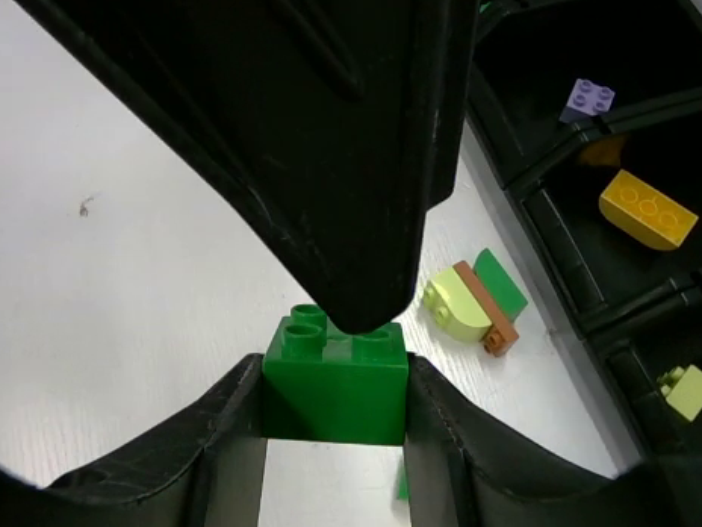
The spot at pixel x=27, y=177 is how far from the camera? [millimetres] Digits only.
460

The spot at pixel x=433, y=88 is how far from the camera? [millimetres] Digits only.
76

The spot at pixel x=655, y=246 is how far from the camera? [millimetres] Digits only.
432

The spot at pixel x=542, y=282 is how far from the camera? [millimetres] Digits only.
433

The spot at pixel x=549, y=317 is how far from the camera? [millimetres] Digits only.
421

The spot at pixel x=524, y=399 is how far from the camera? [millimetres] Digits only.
394

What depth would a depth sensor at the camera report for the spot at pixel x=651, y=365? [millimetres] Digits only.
399

